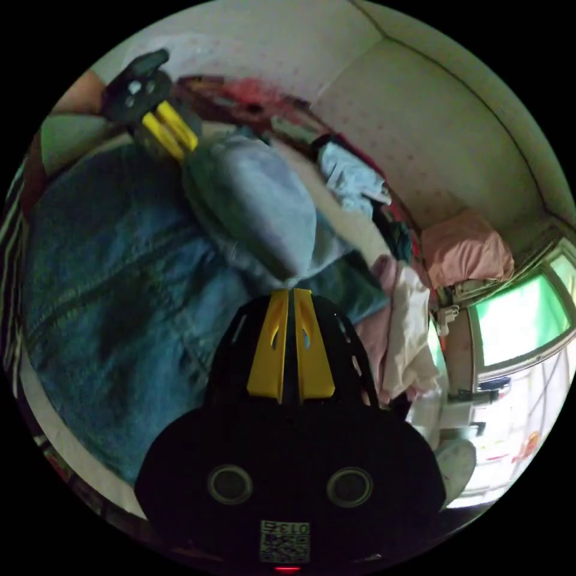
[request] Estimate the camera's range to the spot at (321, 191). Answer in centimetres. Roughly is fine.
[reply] 48 cm from the camera.
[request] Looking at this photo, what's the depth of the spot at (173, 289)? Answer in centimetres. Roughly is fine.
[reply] It's about 18 cm away.
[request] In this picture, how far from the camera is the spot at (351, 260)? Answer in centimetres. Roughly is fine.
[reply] Estimated at 35 cm.
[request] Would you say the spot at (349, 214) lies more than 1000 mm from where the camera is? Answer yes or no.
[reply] No.
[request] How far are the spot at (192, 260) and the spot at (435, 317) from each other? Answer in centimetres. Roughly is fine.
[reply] I'd say 132 cm.
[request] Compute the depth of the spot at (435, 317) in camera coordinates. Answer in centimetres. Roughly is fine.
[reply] Maybe 87 cm.
